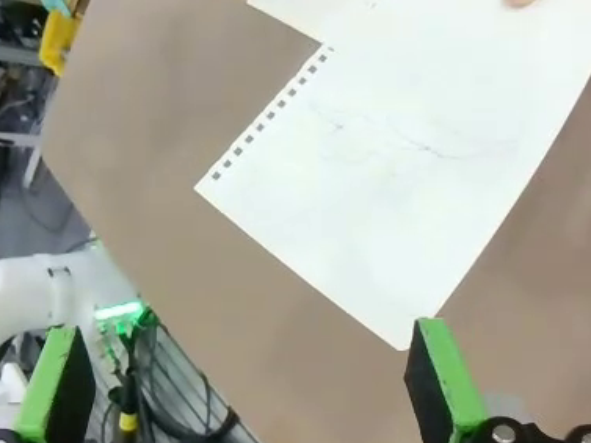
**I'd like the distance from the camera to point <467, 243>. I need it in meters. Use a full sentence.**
In this image, the depth of point <467, 243> is roughly 0.223 m.

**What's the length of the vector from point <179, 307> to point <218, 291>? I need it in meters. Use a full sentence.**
The estimated distance from point <218, 291> to point <179, 307> is 0.068 m.

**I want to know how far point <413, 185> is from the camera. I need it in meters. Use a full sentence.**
The camera's distance to point <413, 185> comes out to 0.246 m.

